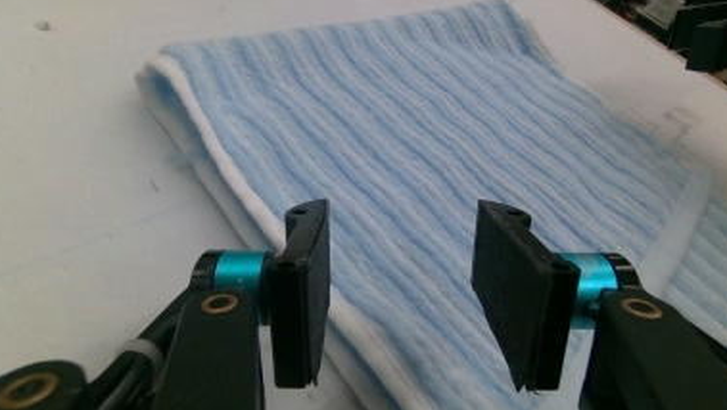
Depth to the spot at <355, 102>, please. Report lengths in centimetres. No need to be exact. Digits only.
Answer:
21
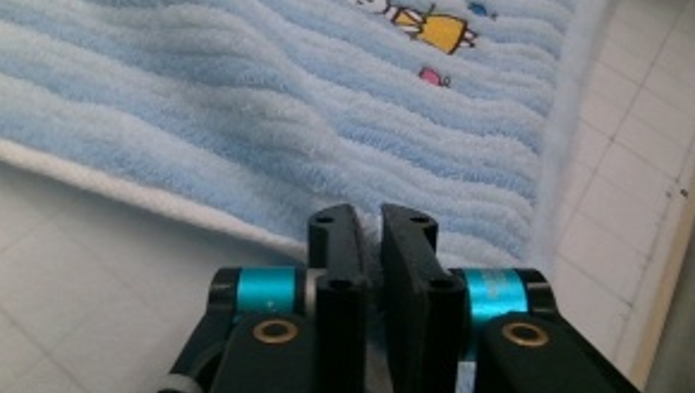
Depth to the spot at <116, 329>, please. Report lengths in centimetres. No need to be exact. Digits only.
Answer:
10
